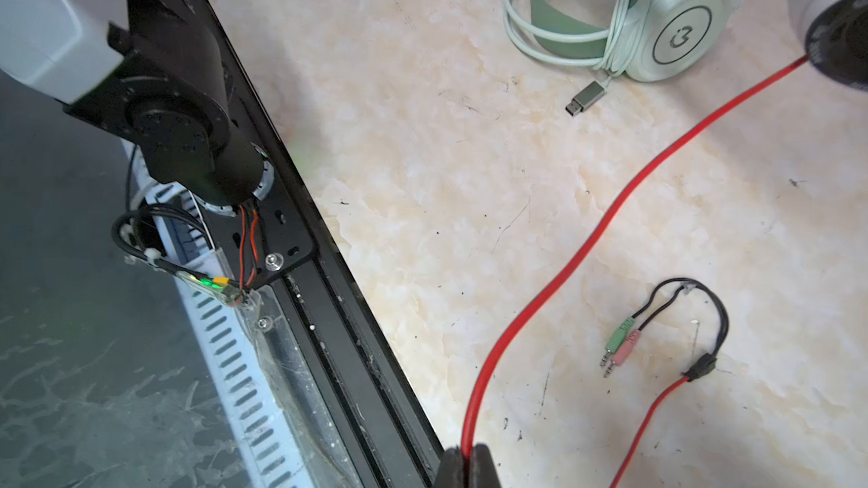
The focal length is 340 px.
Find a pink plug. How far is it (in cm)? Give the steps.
Location: (633, 337)
Edges: (605, 376), (639, 331)
Span in pixels = √((639 − 605)² + (376 − 331)²) = 56 px
Physical span ≈ 4.8 cm
Distance = focal length × physical span ÷ span in pixels = 340 × 4.8 ÷ 56 = 29.1 cm
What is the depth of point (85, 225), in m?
0.314
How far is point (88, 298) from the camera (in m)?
0.295
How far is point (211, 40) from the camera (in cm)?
22.1
